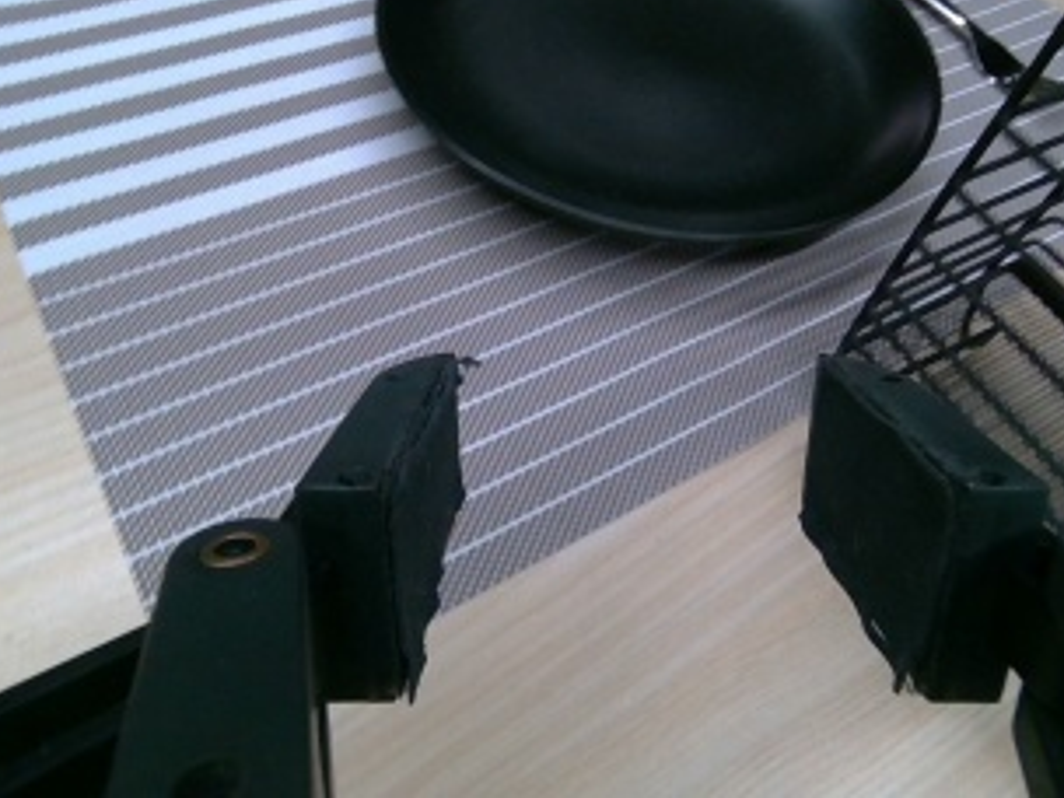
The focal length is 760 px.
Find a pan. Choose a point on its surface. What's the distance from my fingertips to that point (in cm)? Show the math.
Where the fingertips would meet: at (639, 428), depth ≈ 11.4 cm
Pan: at (691, 99), depth ≈ 29.3 cm
Ahead = object depth − fingertip depth = 29.3 − 11.4 = 17.9 cm
Right of the fingertips ≈ 3.6 cm
Down from the fingertips ≈ -11.5 cm
Total distance = √(ahead² + right² + down²) = √(17.9² + 3.6² + (-11.5)²) = 21.6 cm
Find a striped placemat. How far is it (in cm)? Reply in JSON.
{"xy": [267, 250], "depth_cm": 24.3}
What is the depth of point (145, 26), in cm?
29.2
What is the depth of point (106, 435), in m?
0.205
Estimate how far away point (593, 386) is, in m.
0.230
